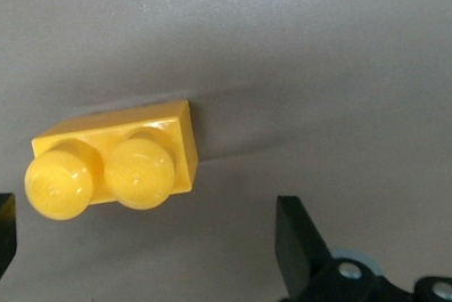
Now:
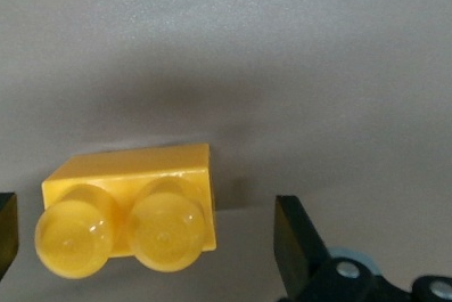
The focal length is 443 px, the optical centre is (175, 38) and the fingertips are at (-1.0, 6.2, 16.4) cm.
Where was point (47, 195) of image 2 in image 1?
[36, 149]
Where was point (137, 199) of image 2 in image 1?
[115, 148]
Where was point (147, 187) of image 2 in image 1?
[124, 137]
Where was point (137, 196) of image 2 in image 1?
[115, 146]
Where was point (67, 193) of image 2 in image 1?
[54, 146]
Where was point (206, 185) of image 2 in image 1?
[178, 132]
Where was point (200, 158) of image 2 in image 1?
[175, 110]
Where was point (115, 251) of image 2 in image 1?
[98, 196]
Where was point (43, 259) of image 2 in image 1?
[33, 203]
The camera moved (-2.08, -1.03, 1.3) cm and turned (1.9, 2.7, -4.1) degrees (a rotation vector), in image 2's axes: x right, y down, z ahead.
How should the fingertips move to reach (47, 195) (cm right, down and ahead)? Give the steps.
Match in image 1: (36, 149)
Lens distortion: small
Corrected for the turn = (36, 149) rotated by (-1.9, -2.7, 4.1) degrees = (3, 155)
Disparity in x = 3 − 47 = -44 px
Pixels from centre = 3 − 175 = -172 px
Depth = (focal length × move right − pixels from centre × move ahead) ÷ disparity = (443 × (-2.08) − (-172) × 1.3) ÷ (-44) = (-921.44 − (-223.6)) ÷ (-44) = -697.84 ÷ (-44) = 15.9 cm
Right of the camera = (x − centre x) × depth ÷ focal length = (47 − 175) × 15.9 ÷ 443 = -4.6 cm
Down from the camera = (y − centre y) × depth ÷ focal length = (195 − 38) × 15.9 ÷ 443 = 5.6 cm
From the fingertips = (right, down, depth) − fingertips = (-4.6, 5.6, 15.9) − (-1.0, 6.2, 16.4) = (-3.6, -0.6, -0.5) cm
Would the fingertips close on that exact spot? maybe
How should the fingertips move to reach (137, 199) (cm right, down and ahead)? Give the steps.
Match in image 1: (115, 148)
Lens distortion: small
Corrected for the turn = (115, 148) rotated by (-1.9, -2.7, 4.1) degrees = (85, 159)
Disparity in x = 85 − 137 = -52 px
Pixels from centre = 85 − 175 = -90 px
Depth = (focal length × move right − pixels from centre × move ahead) ÷ disparity = (443 × (-2.08) − (-90) × 1.3) ÷ (-52) = (-921.44 − (-117)) ÷ (-52) = -804.44 ÷ (-52) = 15.5 cm
Right of the camera = (x − centre x) × depth ÷ focal length = (137 − 175) × 15.5 ÷ 443 = -1.3 cm
Down from the camera = (y − centre y) × depth ÷ focal length = (199 − 38) × 15.5 ÷ 443 = 5.6 cm
From the fingertips = (right, down, depth) − fingertips = (-1.3, 5.6, 15.5) − (-1.0, 6.2, 16.4) = (-0.3, -0.6, -0.9) cm
Would the fingertips close on that exact spot? yes
